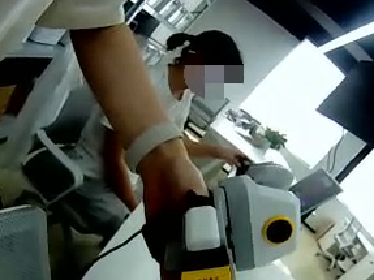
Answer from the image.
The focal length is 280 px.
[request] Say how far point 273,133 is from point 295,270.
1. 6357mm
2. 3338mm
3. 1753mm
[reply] 3
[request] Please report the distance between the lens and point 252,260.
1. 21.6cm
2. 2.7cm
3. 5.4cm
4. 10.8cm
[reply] 1
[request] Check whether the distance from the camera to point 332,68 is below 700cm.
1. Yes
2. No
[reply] 1
